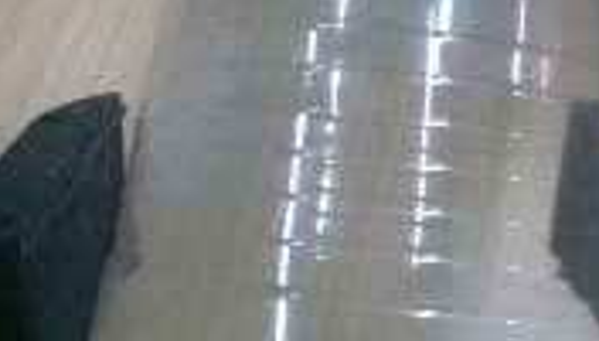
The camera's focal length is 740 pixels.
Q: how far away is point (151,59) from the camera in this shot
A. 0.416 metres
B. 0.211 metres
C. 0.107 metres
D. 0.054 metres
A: B
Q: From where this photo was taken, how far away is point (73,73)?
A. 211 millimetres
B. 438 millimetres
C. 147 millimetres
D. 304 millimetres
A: A
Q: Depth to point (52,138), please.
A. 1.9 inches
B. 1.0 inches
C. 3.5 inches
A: C
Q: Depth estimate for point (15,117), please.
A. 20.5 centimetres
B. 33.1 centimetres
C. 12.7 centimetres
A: A
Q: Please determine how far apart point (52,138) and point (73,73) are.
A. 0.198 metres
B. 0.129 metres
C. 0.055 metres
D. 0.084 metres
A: B
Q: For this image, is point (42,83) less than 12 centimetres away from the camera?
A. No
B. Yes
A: A
